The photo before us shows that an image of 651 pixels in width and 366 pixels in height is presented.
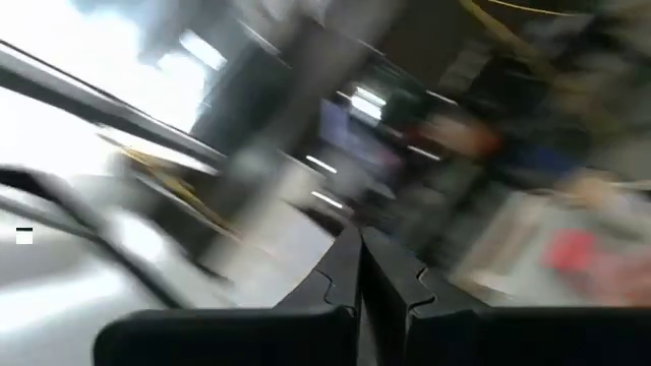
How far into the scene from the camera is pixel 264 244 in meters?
3.680

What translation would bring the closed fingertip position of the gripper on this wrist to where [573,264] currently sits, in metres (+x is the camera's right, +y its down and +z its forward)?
(0.326, 0.095, 0.348)

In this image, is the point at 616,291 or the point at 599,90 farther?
the point at 599,90

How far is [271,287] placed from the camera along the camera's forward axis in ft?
11.985

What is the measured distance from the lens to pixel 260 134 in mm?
3711

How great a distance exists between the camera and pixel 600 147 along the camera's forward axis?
2.424 meters

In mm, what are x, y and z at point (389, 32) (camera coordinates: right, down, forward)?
(607, -1647, 3556)

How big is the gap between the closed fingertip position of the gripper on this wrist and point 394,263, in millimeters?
32

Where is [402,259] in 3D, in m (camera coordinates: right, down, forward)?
(0.017, 0.018, 0.079)

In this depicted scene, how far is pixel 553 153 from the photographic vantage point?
280.7 centimetres

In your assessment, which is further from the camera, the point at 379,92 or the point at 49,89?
the point at 379,92

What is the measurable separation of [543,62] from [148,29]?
372.9 centimetres

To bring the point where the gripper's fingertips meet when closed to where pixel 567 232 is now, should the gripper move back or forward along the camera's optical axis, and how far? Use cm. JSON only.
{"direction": "forward", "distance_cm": 36.9}

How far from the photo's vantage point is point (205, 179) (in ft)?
12.258

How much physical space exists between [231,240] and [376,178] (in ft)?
5.842

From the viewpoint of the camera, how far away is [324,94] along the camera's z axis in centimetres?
363.8

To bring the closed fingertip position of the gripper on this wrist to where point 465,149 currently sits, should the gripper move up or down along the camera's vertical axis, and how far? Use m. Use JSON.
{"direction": "up", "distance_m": 0.326}

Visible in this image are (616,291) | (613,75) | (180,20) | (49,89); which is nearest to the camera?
(616,291)

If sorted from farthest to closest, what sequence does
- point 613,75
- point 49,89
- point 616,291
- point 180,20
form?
point 180,20, point 613,75, point 49,89, point 616,291

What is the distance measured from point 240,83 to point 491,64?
2626mm

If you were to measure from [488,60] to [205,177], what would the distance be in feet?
10.521

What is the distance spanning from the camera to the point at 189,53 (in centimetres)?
352.0

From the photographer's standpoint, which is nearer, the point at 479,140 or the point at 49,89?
the point at 49,89

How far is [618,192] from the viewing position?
0.527m

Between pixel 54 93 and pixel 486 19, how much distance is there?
366.2 cm

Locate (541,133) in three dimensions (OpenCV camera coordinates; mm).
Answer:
(1836, -444, 2881)

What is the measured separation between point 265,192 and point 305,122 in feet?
2.947
